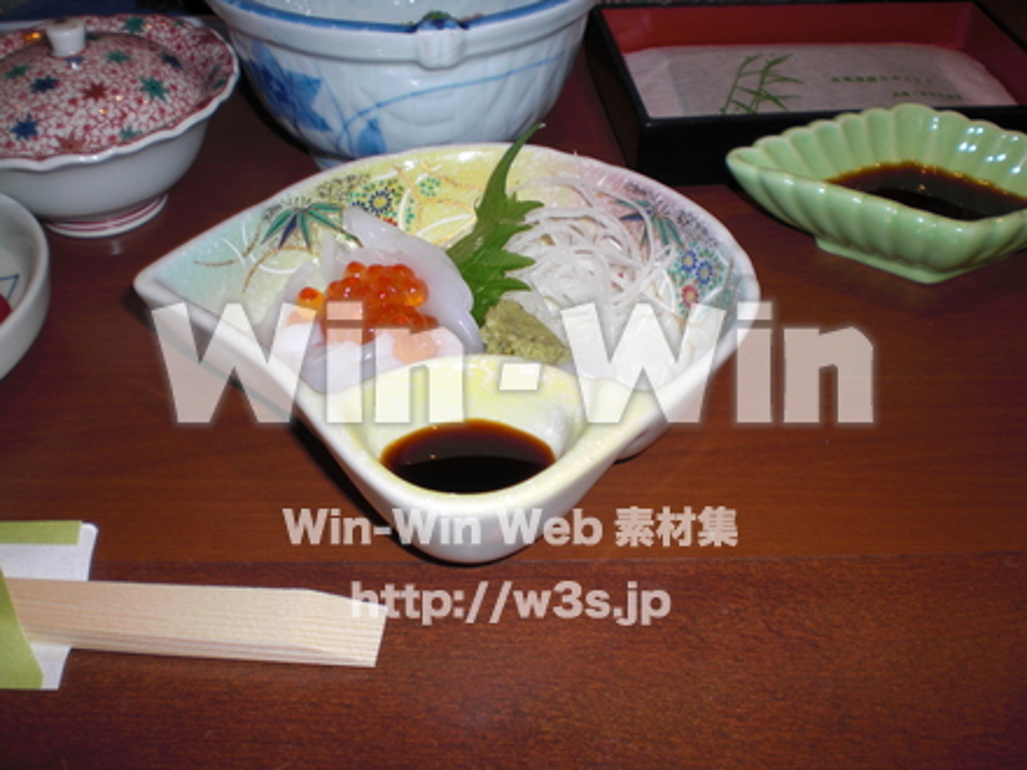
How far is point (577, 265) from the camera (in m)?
0.33
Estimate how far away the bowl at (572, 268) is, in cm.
35.3
